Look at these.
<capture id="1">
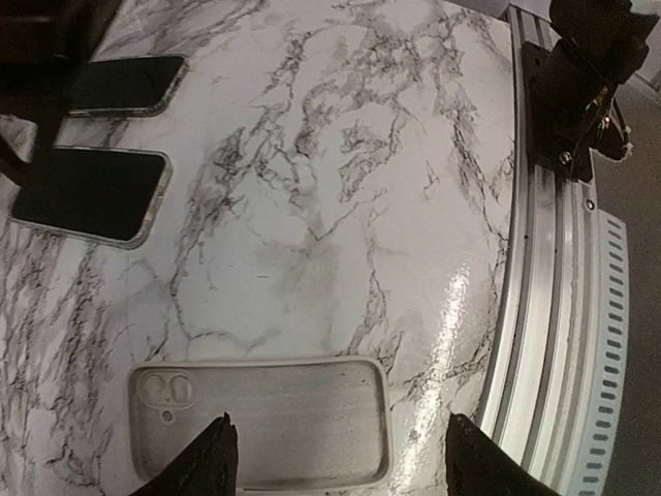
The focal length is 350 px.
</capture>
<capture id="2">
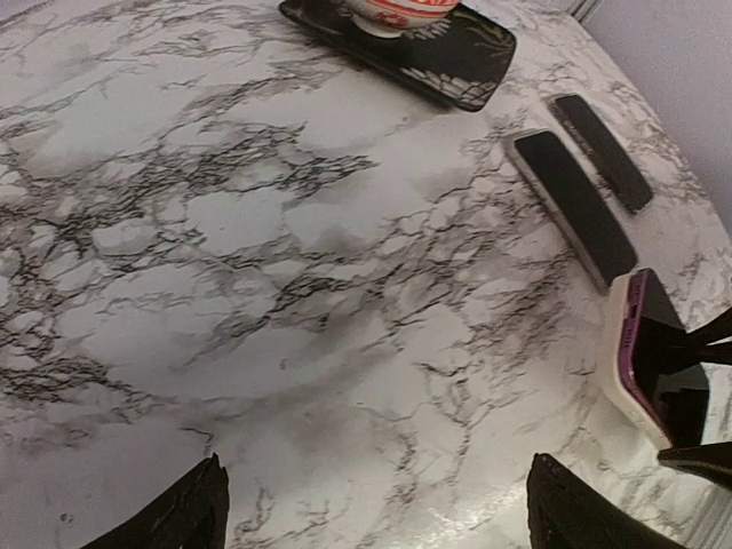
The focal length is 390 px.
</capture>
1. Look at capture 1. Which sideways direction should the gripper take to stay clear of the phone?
right
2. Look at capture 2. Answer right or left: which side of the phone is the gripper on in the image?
left
